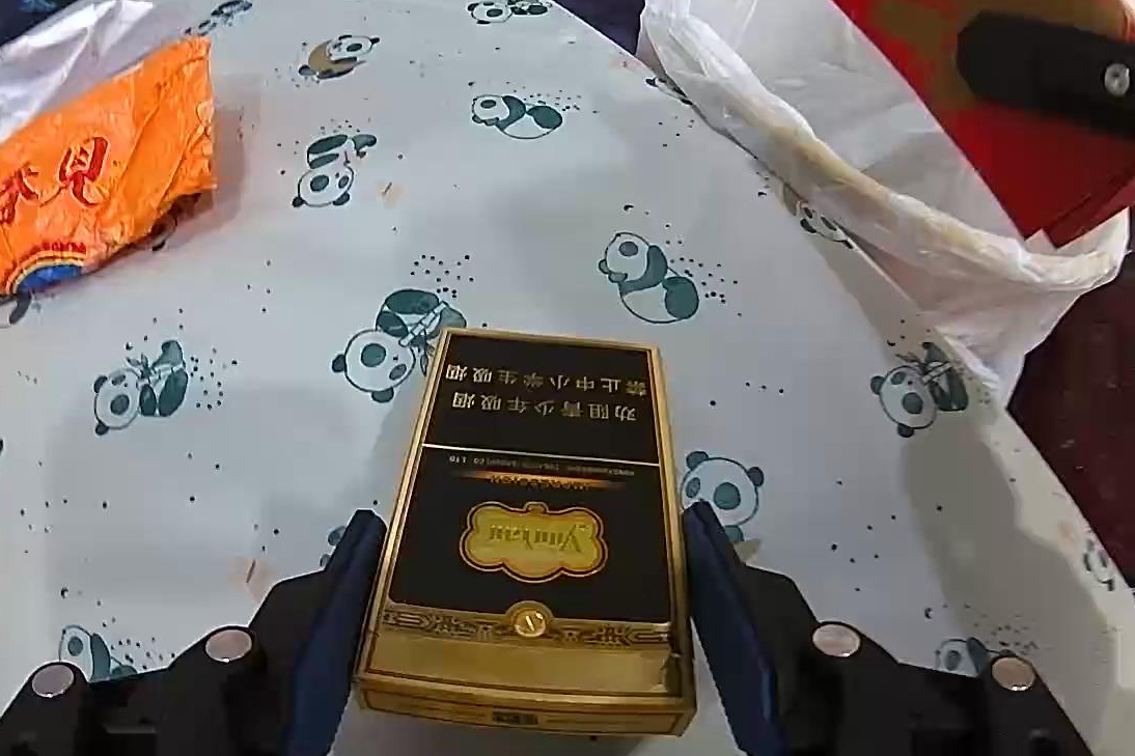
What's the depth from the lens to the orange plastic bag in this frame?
Looks like 0.185 meters.
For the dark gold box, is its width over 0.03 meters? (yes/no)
Yes
